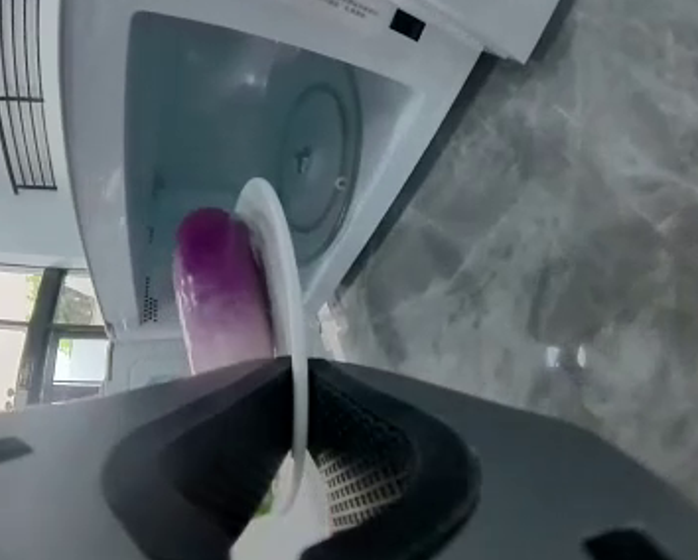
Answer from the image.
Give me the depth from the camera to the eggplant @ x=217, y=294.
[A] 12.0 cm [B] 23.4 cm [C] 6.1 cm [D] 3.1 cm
A
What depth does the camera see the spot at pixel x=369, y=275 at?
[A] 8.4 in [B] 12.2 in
B
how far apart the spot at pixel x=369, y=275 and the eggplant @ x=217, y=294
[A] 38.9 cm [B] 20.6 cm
B
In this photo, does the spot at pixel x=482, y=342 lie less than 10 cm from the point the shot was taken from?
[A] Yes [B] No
B
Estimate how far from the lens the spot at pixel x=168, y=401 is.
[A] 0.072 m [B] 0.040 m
A
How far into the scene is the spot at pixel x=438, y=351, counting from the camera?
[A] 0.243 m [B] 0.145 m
A
